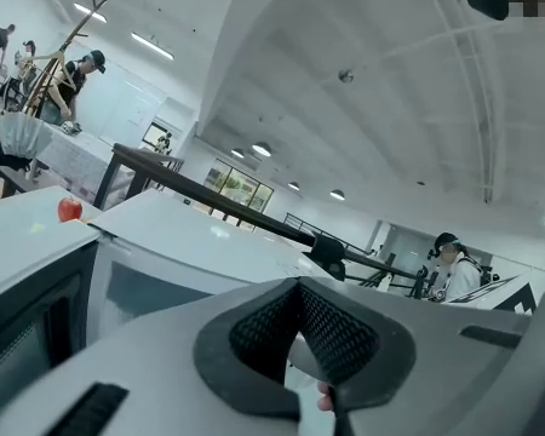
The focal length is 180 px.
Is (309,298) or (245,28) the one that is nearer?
(309,298)

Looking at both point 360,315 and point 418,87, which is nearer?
point 360,315

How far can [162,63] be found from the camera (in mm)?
3143

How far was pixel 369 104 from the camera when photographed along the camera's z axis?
2.497 meters

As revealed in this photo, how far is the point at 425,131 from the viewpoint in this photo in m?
2.323

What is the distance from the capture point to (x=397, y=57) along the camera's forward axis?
4.757ft

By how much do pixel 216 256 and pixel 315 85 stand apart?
11.472 feet

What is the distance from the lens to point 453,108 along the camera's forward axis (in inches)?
62.29

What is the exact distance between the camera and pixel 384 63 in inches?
64.82

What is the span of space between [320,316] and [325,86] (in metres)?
3.538

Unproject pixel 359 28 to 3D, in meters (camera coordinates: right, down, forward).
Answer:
(1.003, -2.266, 1.349)

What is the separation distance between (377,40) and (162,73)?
178.80 inches

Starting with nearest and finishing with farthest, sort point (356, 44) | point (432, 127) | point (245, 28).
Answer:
1. point (245, 28)
2. point (356, 44)
3. point (432, 127)

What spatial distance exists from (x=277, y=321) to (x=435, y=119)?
354.8cm

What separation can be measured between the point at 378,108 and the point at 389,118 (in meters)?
0.289

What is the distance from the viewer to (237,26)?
943mm

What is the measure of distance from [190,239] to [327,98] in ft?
11.795

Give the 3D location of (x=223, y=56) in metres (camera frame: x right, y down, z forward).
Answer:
(-0.529, -1.560, 1.373)

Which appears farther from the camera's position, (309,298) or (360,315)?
(309,298)

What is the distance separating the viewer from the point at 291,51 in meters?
2.170

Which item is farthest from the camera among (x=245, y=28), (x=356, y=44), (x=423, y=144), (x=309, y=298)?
(x=423, y=144)

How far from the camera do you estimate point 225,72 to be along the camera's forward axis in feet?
5.415

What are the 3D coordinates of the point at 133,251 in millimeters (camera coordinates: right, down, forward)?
(-135, 36, 160)
